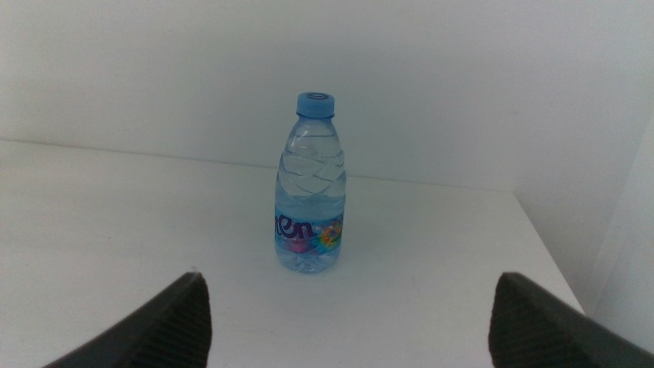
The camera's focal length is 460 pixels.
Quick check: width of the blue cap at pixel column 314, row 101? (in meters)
approximately 0.030 meters
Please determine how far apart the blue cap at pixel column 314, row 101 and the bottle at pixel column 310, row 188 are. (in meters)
approximately 0.075 meters
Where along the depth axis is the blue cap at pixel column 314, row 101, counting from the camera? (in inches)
approximately 14.9 inches
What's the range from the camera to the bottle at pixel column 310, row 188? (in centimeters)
approximately 40.0 centimeters
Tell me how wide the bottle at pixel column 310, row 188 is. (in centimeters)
approximately 6.3 centimeters
